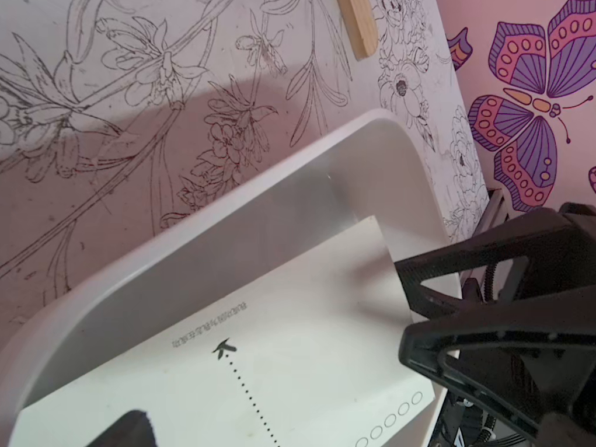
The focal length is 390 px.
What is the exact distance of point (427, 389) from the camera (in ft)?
0.57

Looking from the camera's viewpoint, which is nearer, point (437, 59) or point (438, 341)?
point (438, 341)

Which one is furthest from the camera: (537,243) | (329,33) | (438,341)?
(329,33)

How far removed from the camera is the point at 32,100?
0.529 ft

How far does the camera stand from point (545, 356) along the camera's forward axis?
0.14 metres

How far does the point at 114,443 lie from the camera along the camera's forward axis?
0.09 meters

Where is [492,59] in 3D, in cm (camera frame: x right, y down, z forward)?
(27.0, -21.4, 50.8)

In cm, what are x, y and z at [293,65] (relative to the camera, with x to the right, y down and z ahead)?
(-0.2, -10.2, 26.9)

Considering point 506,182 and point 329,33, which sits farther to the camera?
point 506,182

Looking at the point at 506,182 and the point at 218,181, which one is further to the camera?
the point at 506,182

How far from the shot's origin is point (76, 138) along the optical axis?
0.17 metres

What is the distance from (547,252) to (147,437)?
15.6 centimetres

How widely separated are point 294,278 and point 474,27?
51.0 centimetres

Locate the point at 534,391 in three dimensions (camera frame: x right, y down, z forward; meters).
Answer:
(0.089, 0.059, 0.138)

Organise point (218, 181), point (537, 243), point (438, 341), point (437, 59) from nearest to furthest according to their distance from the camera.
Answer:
point (438, 341), point (537, 243), point (218, 181), point (437, 59)

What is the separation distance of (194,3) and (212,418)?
191 millimetres

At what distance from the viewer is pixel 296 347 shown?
0.511 ft

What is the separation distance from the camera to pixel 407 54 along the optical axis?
0.40 metres

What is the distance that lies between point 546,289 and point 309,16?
0.768 ft

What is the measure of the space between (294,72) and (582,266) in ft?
0.67

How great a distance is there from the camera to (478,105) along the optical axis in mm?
545

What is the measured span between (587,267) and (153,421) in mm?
170

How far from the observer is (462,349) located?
0.14 metres
